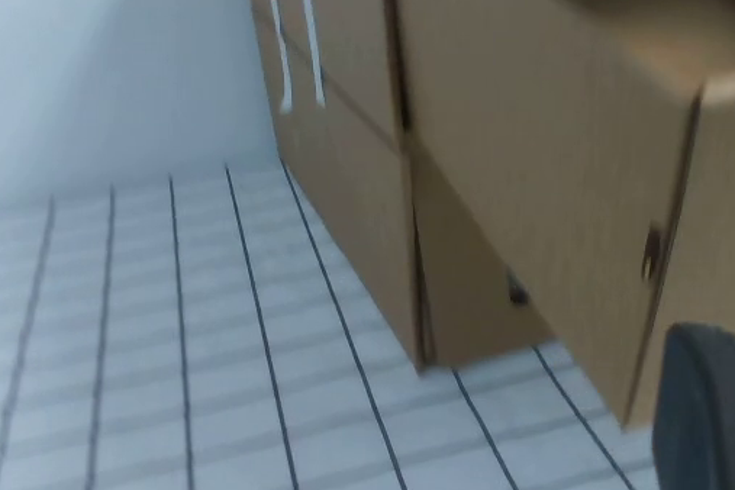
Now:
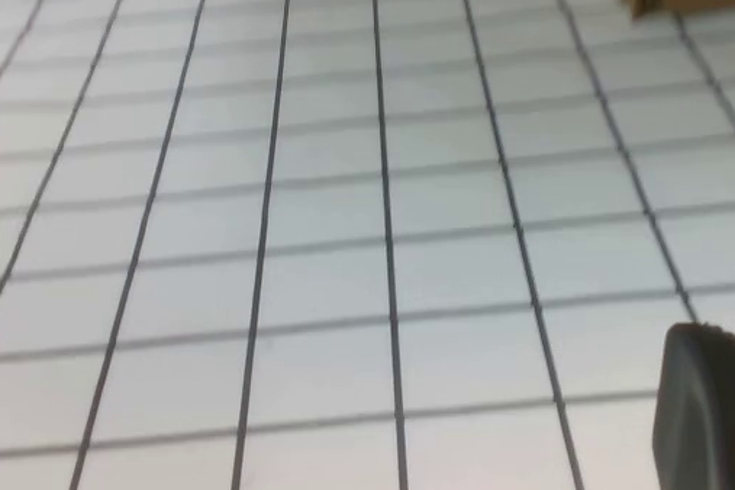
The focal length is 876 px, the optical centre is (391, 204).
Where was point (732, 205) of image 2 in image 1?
out of view
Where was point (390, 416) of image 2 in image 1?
out of view
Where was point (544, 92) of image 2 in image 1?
[345, 463]
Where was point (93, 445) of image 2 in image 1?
out of view
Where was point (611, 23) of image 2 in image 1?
[401, 380]
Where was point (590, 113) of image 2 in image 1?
[387, 483]
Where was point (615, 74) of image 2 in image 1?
[406, 437]
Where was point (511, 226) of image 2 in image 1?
out of view
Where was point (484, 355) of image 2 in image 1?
out of view
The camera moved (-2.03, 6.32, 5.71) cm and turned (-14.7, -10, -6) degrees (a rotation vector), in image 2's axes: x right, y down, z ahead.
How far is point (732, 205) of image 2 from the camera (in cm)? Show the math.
In image 1: out of view, so can't triangulate
Depth ≈ 31.9 cm
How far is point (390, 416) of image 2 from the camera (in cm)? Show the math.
In image 1: out of view, so can't triangulate
Depth ≈ 26.3 cm
